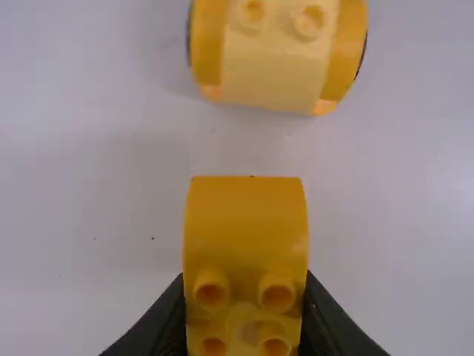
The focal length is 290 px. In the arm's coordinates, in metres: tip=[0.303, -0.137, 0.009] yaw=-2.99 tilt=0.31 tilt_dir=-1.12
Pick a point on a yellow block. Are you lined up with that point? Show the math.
Yellow block: pixel (245, 229)
Where the gripper would land: (244, 285)
Offset right in the picture ≈ 0.003 m
Offset up in the picture ≈ 0.026 m
Picture right, in the arm's axes = (cos(yaw), sin(yaw)) = (cos(-2.99), sin(-2.99)) = (-0.989, -0.151)
Picture up, in the arm's axes = (-sin(yaw), cos(yaw)) = (0.151, -0.989)
Move = offset right × picture right + offset up × picture up = 0.003 × (-0.989, -0.151) + 0.026 × (0.151, -0.989) = (0.001, -0.026) m
Goal = tip + move = (0.303, -0.137) + (0.001, -0.026) = (0.304, -0.163) m
Length of the move = √(0.001² + (-0.026)²) = 0.026 m
Lined up (within 0.02 m)? 0.026 ≥ 0.02, so no
